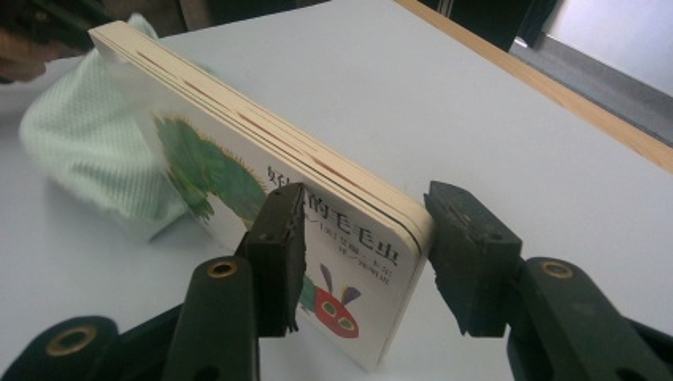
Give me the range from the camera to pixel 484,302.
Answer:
72 millimetres
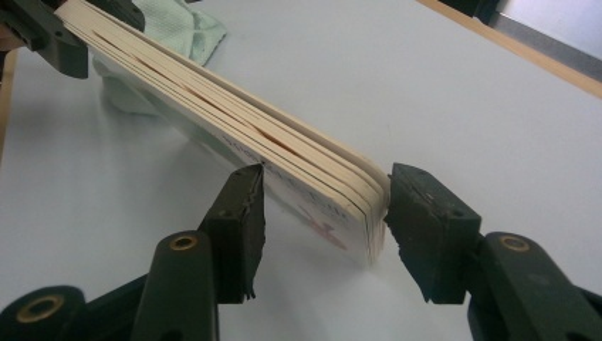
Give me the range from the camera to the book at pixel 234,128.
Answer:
103 millimetres
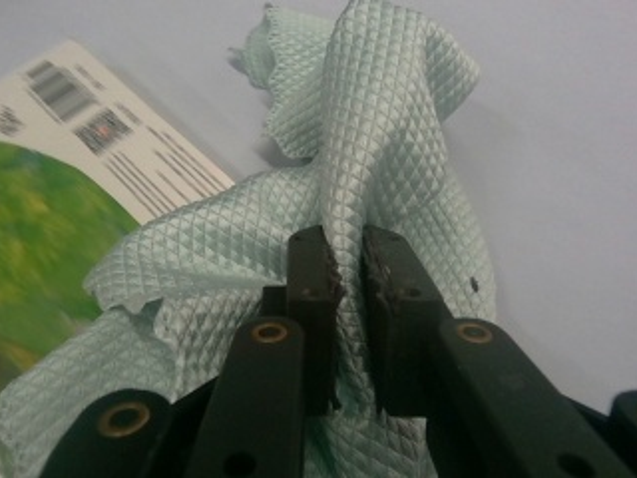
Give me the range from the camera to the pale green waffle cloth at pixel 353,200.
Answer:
92 millimetres
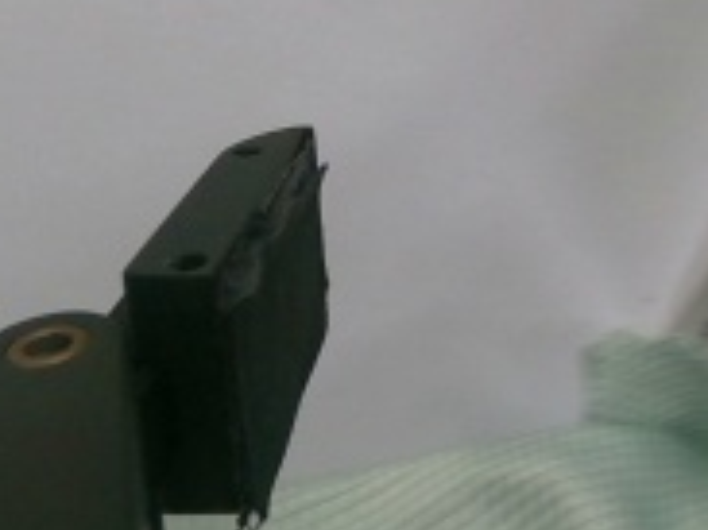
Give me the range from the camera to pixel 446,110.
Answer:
258 millimetres
